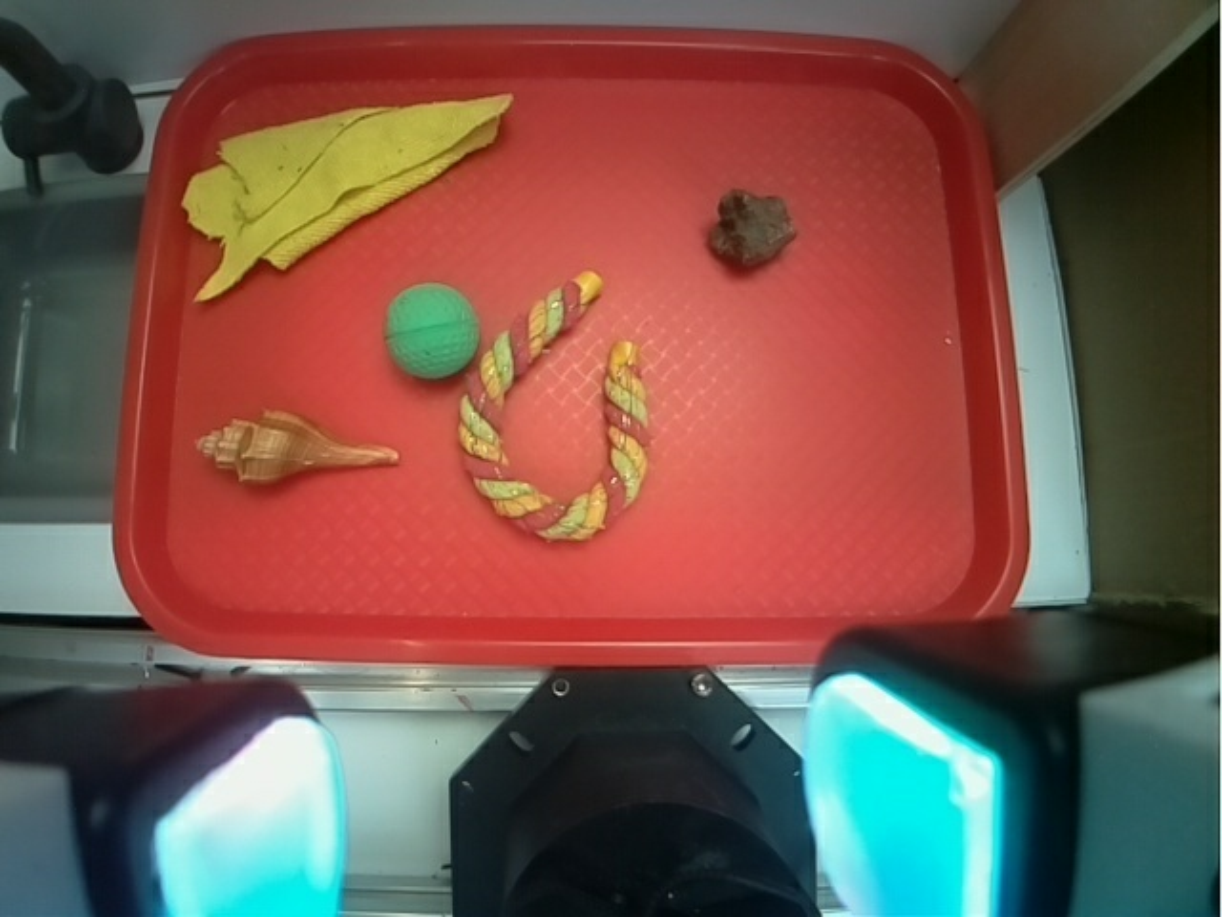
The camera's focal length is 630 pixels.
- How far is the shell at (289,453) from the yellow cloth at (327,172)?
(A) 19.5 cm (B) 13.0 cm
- B
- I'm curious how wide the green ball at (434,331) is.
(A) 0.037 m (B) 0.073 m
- A
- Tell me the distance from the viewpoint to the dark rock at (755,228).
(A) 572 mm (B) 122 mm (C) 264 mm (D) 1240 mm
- C
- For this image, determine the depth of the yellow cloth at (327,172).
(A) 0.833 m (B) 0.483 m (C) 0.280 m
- C
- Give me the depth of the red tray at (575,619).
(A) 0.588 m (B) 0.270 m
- B
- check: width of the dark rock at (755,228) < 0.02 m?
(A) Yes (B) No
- B
